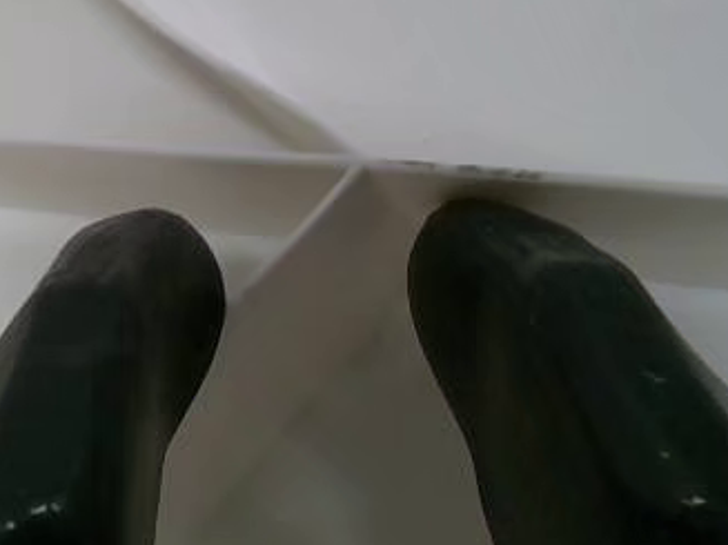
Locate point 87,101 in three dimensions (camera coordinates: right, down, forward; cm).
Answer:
(-4.0, -2.5, 12.8)

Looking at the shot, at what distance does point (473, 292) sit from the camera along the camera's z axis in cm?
8.6

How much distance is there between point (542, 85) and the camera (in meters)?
0.110

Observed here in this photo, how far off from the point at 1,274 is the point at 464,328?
0.074 metres

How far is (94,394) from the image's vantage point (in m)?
0.063

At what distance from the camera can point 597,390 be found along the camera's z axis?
0.066 metres

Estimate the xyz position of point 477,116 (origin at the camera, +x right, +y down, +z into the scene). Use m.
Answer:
(0.013, -0.019, 0.109)

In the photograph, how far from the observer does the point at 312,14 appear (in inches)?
4.75

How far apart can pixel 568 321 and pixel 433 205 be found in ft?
0.116

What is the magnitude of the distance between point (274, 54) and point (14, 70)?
4.4 cm

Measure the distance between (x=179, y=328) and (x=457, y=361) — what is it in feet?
0.087

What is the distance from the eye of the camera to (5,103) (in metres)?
0.132

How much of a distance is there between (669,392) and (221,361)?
0.054m

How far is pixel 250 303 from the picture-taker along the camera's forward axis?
0.106 metres

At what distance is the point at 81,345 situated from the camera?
67 millimetres

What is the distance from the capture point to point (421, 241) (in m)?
0.097

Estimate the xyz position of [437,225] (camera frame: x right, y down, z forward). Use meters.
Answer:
(0.008, -0.005, 0.096)
